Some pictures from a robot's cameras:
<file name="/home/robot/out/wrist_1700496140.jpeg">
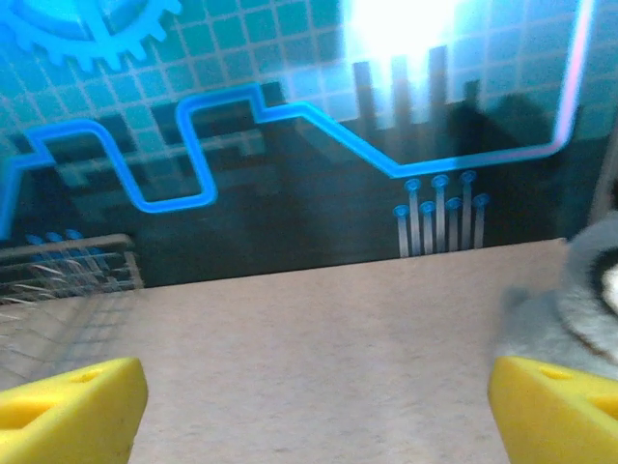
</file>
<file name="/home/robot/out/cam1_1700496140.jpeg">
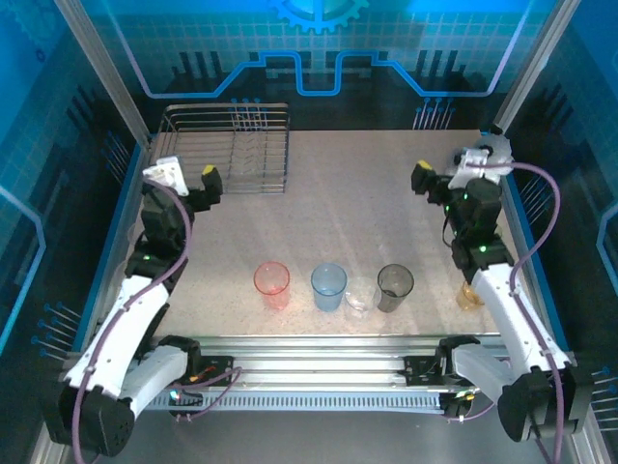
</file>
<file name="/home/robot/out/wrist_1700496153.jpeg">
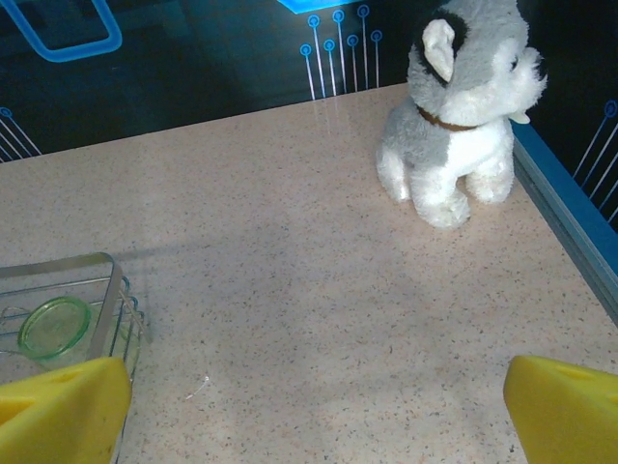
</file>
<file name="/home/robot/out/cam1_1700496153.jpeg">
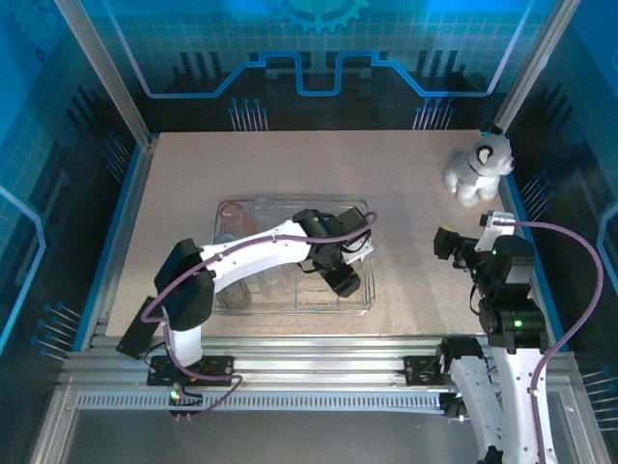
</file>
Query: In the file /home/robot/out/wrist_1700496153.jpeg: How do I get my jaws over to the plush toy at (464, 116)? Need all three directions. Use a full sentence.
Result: The displacement from the fingertips to the plush toy at (464, 116) in the end-effector frame is 13 cm right, 2 cm up and 28 cm forward.
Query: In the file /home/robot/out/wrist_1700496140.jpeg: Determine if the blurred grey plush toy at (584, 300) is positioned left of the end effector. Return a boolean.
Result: false
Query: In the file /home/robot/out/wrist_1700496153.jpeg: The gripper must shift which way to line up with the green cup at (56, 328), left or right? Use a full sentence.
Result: For alignment with the green cup at (56, 328), the direction of travel is left.
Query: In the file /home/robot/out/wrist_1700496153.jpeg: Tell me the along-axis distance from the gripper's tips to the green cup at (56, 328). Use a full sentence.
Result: The along-axis distance from the fingertips to the green cup at (56, 328) works out to 17 cm.
